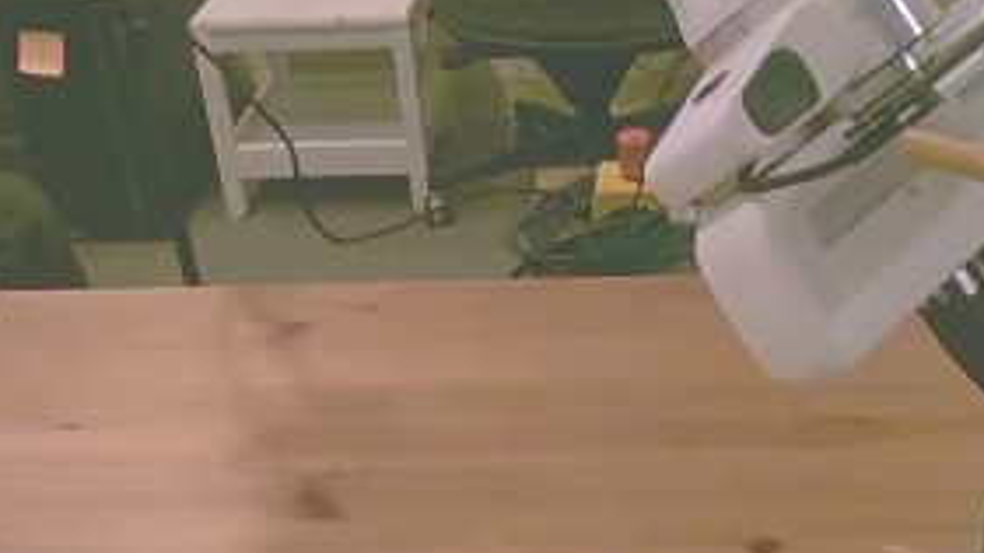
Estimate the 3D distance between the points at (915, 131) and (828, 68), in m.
0.06
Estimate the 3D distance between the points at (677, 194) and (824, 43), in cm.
7.5
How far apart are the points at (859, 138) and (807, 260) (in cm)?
5.6
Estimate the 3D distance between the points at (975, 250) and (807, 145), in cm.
10.7
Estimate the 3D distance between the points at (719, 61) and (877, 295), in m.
0.11
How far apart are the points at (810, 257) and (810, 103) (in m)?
0.05
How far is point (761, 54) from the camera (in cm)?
48.5
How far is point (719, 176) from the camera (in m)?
0.49
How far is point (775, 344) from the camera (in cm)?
49.5
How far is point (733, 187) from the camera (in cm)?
48.4
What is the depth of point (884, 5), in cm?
49.3
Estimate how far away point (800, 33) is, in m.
0.48
